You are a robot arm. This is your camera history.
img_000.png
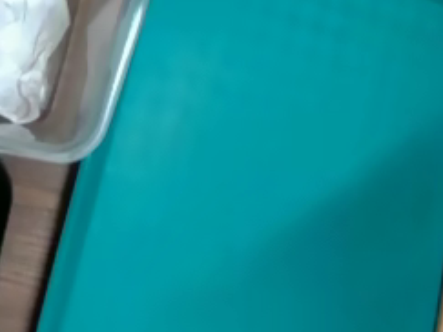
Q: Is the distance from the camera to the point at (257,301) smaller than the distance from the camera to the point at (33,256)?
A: No
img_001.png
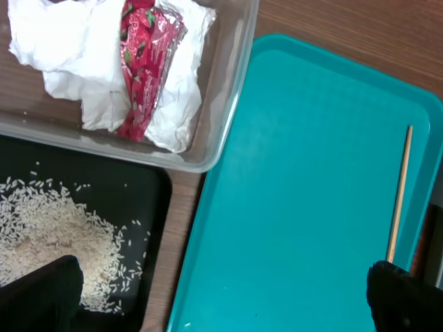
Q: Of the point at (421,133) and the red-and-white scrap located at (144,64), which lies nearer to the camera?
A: red-and-white scrap located at (144,64)
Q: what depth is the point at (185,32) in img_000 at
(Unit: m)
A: 0.353
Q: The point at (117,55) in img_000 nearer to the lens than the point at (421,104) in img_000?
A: Yes
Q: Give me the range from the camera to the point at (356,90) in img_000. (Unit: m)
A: 0.402
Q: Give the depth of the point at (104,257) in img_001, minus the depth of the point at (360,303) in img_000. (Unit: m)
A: -0.095
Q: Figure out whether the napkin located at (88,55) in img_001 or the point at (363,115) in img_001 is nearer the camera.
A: napkin located at (88,55) in img_001
